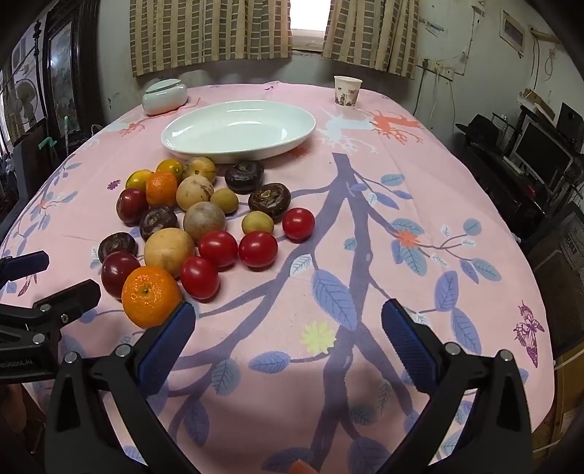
**Question:** Would pushing the red tomato at pixel x=258, y=247 to the left, as seen from the camera, move it toward the orange at pixel x=150, y=293?
**Answer:** yes

**Question:** Once the picture is given a quarter turn to the right, is the orange at pixel x=150, y=293 positioned higher or lower than the red tomato at pixel x=258, y=247?
**Answer:** higher

**Question:** If the robot turns its camera a little to the right, does the tan round fruit at pixel x=171, y=245 move toward the middle of the view?
**Answer:** no

